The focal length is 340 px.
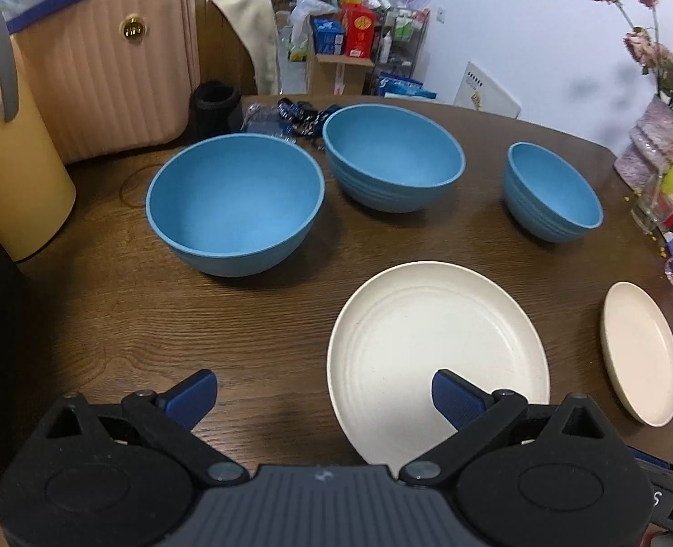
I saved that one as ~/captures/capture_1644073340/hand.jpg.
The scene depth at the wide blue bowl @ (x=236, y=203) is 0.32 m.
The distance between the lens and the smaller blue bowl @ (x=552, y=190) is 0.40 m.
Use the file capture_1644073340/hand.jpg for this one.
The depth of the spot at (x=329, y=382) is 0.23 m.
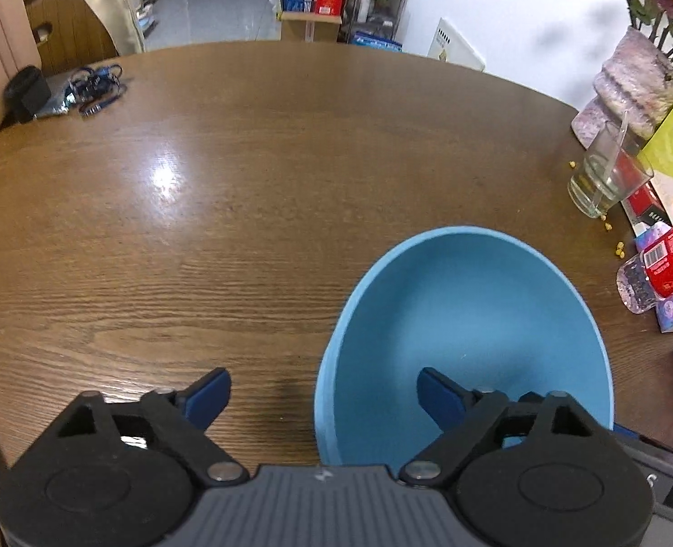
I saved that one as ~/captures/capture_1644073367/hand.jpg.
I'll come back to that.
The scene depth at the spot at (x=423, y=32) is 1.21 m.
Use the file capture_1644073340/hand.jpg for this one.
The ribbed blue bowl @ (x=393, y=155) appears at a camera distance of 0.38 m.
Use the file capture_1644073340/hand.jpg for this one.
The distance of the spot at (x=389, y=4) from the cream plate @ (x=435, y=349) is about 1.97 m.
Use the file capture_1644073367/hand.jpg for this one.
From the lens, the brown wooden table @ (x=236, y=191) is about 0.26 m away.
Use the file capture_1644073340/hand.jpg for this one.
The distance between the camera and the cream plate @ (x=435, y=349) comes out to 0.27 m.
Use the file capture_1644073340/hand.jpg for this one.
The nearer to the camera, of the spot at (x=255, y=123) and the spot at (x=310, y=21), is the spot at (x=255, y=123).
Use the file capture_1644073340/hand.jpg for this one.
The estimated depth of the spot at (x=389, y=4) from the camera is 1.43 m.
